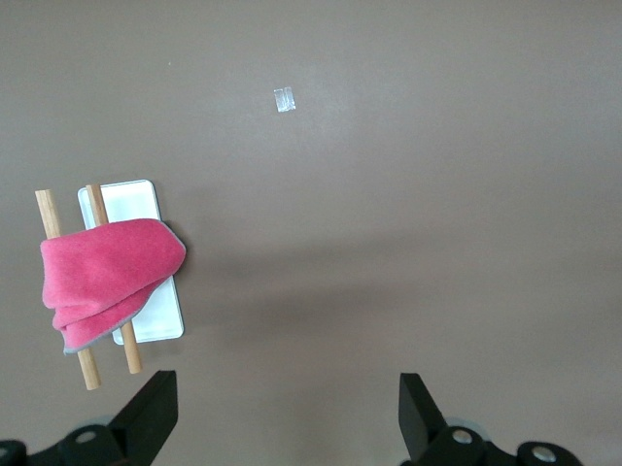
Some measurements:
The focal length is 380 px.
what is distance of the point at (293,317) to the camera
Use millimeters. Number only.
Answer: 573
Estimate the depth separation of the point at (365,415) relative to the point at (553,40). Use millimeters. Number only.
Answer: 98
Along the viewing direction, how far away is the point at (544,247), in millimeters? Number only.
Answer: 559
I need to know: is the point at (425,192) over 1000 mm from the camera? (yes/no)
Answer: no
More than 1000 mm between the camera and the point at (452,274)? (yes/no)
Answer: no
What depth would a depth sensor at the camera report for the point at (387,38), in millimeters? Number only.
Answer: 504
